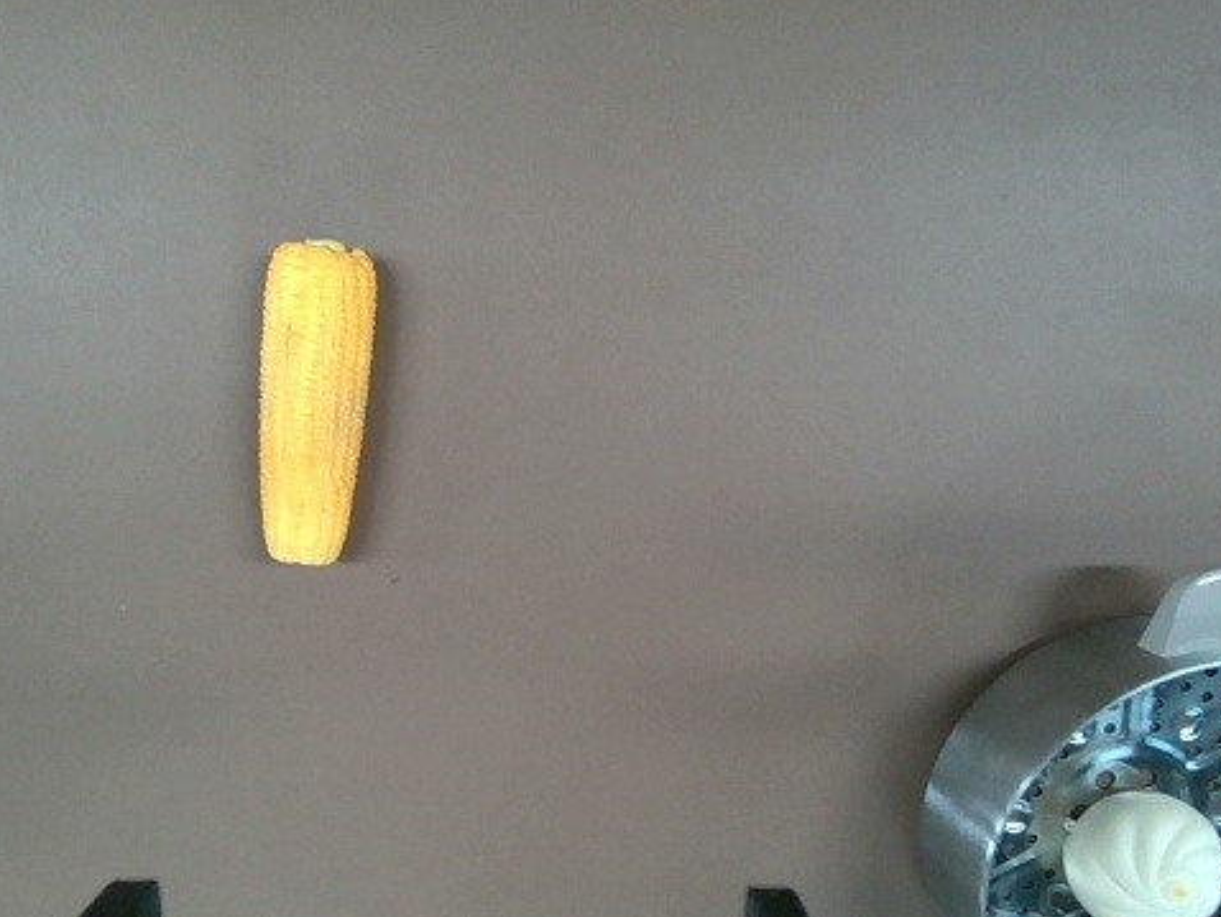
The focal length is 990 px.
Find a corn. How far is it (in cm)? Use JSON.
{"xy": [320, 279], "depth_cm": 45.3}
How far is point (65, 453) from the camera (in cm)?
50.6
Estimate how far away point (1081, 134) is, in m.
0.480
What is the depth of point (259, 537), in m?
0.517
